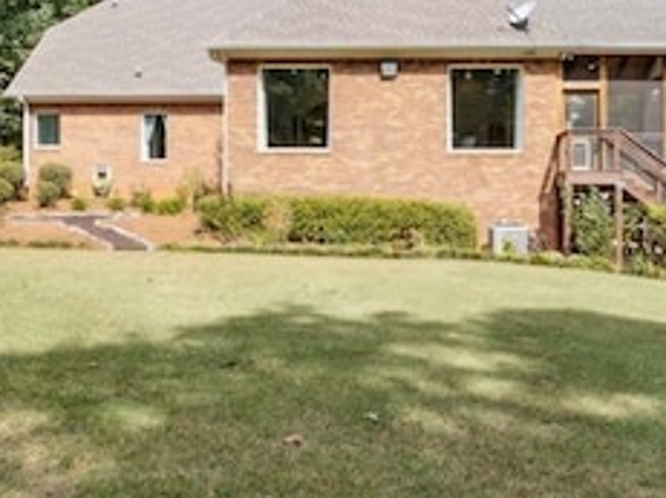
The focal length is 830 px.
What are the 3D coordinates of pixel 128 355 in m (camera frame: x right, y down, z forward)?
(-1.48, 0.76, 6.21)

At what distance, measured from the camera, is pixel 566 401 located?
5.51m

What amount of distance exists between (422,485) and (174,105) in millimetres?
17544

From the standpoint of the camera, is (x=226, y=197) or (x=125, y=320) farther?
(x=226, y=197)

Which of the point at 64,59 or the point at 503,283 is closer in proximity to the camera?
the point at 503,283

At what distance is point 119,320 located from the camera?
744 centimetres

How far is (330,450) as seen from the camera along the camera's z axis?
176 inches

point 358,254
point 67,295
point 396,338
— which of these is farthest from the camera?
point 358,254

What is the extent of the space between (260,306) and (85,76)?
14.8 metres

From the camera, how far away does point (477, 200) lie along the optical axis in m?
16.0

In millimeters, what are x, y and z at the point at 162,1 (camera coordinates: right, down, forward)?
(-4876, -7212, 23738)

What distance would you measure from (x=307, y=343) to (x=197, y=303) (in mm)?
2009

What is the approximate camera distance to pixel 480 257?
13838 millimetres

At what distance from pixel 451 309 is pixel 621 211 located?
7168 millimetres

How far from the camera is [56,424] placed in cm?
469

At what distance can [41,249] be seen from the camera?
1356 cm

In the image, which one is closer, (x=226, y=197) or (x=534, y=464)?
(x=534, y=464)

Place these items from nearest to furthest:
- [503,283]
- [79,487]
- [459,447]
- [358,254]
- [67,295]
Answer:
[79,487]
[459,447]
[67,295]
[503,283]
[358,254]

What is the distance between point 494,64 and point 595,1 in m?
4.38

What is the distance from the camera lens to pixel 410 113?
16.1 meters

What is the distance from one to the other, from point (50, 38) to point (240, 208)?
11.6 m

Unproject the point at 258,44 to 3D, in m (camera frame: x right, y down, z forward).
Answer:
(-1.43, -4.00, 15.91)

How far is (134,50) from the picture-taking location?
21801 mm
